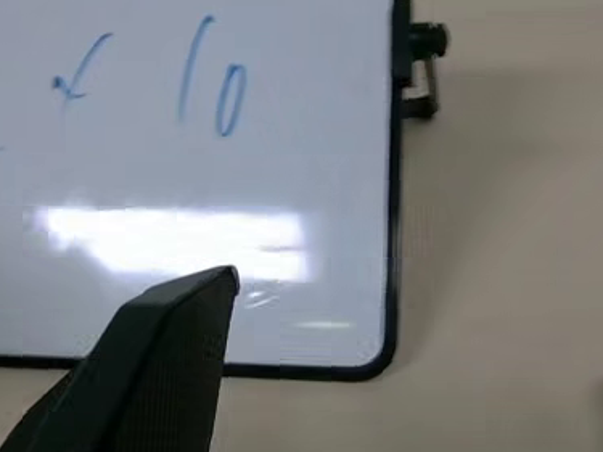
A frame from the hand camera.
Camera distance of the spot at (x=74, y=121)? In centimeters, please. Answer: 27.7 cm
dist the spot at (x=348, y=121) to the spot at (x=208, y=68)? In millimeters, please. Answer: 64 mm
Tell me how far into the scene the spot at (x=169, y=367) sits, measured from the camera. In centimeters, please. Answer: 7.5 cm
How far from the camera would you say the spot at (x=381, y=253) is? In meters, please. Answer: 0.236 m
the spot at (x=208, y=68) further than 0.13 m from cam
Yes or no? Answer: yes
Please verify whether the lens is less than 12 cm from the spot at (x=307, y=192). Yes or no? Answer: no
